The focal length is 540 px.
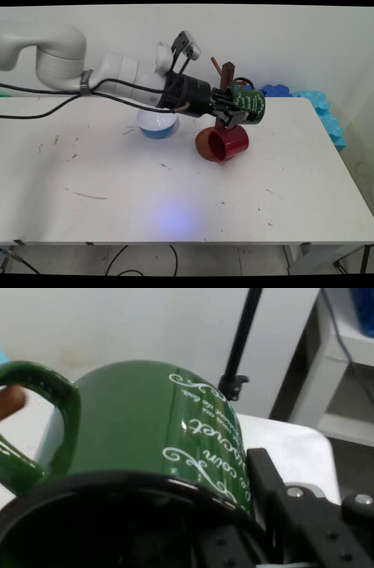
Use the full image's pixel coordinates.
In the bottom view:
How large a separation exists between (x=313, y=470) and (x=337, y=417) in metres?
0.633

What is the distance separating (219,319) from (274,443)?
18.09 inches

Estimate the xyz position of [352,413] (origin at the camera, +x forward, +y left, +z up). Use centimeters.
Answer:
(122.4, -36.4, 3.2)

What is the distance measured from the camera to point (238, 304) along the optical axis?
100.5cm

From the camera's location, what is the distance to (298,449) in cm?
62.6

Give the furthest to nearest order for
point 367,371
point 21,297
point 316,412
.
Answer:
1. point 367,371
2. point 316,412
3. point 21,297

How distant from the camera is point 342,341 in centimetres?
95.0

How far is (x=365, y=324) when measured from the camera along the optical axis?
1.031 meters

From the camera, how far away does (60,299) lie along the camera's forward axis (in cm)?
99.5

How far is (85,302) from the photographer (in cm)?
100.1

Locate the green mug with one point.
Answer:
(161, 435)

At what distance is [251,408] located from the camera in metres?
1.158

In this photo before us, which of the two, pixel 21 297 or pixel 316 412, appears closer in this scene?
pixel 21 297

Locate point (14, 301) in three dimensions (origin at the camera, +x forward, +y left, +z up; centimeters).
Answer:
(99.9, 32.5, 24.1)

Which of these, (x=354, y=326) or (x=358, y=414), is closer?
(x=354, y=326)

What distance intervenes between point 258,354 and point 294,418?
0.182 meters

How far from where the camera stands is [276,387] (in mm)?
1119

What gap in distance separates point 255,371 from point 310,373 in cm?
11.3
